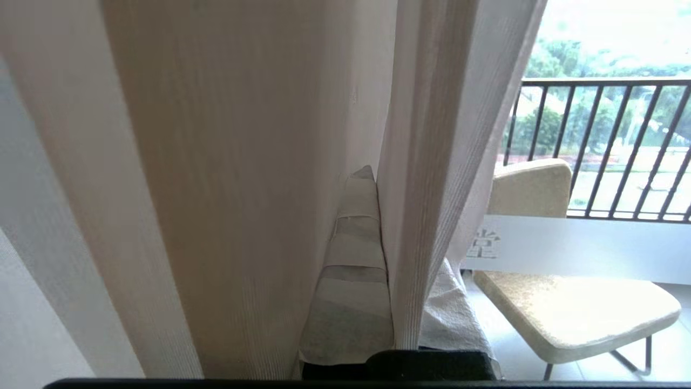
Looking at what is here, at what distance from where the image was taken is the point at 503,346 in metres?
1.56

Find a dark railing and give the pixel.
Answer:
[593, 146]
